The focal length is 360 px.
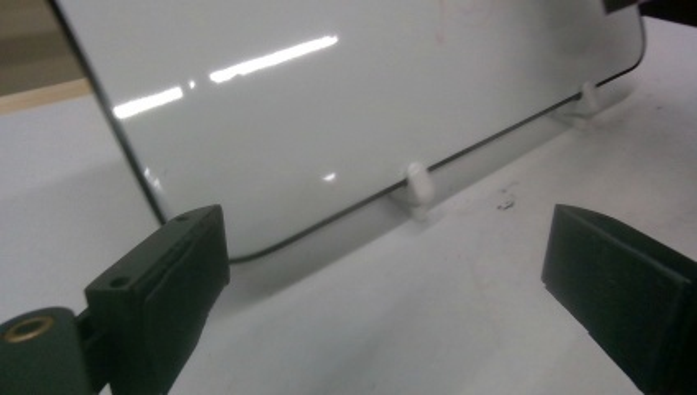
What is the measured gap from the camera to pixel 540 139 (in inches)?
10.35

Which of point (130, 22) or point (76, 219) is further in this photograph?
point (76, 219)

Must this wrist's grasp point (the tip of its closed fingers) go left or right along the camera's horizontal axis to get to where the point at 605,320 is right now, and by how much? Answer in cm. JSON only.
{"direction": "right", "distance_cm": 4.4}

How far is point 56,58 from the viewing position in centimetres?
103.1

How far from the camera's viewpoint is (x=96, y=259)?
0.627 feet

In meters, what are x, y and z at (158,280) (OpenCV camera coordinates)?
(-0.034, 0.015, 0.064)

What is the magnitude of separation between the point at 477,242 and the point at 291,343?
0.363 ft

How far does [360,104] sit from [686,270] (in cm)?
14.3

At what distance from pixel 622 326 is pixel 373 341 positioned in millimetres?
105

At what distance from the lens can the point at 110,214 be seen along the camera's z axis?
213 mm

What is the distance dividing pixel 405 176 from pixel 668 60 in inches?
14.39

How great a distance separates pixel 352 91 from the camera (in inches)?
7.05

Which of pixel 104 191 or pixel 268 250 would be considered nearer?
pixel 268 250

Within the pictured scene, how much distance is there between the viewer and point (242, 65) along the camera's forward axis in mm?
157

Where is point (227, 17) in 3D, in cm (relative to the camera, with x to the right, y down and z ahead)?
(-5.2, -7.9, 15.5)

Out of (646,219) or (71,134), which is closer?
(646,219)

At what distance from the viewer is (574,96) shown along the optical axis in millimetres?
254

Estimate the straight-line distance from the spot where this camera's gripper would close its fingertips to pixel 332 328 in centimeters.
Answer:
7.5

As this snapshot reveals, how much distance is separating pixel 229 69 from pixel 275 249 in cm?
8.2

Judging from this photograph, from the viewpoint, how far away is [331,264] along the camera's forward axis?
7.32 inches

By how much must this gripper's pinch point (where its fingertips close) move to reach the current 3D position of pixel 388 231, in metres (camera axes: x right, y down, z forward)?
(0.013, 0.013, 0.088)

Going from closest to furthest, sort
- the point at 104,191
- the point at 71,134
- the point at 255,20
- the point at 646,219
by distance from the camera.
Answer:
1. the point at 255,20
2. the point at 646,219
3. the point at 104,191
4. the point at 71,134

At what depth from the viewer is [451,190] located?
0.735 ft

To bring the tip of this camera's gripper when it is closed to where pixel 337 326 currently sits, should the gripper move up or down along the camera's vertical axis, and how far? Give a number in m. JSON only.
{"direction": "down", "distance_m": 0.053}

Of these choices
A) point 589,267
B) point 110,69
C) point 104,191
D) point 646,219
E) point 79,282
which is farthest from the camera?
point 104,191

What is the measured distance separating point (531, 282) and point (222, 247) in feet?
0.507

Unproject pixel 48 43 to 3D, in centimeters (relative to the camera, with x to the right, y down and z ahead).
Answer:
(-85.0, -43.6, 100.6)
